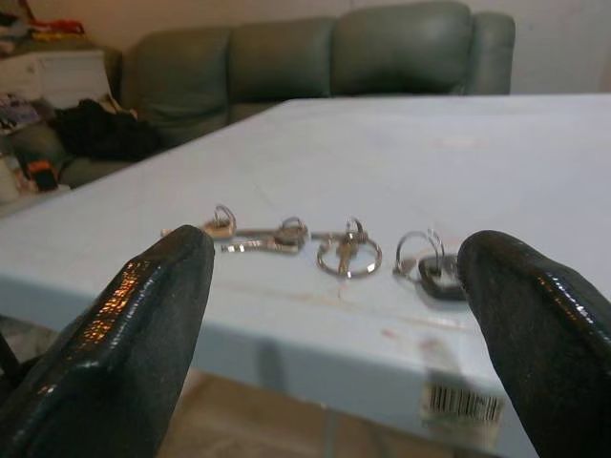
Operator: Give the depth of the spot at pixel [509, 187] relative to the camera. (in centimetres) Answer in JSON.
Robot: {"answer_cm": 35.1}
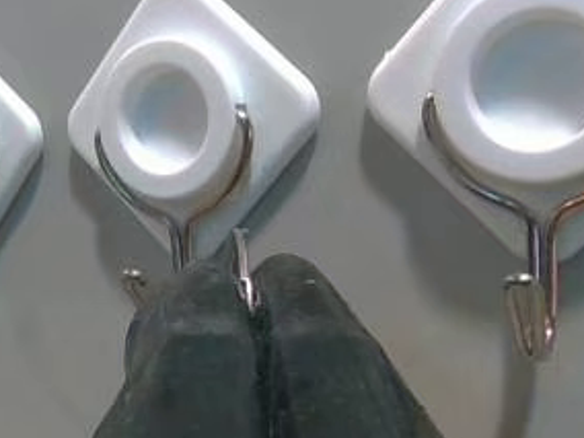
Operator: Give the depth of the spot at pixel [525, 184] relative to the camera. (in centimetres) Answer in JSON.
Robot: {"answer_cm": 11.7}
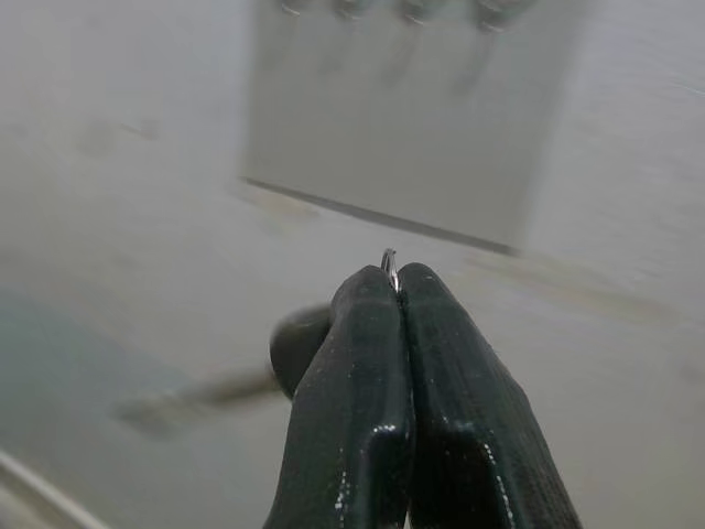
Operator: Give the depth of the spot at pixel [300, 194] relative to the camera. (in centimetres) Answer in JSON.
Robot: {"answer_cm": 44.6}
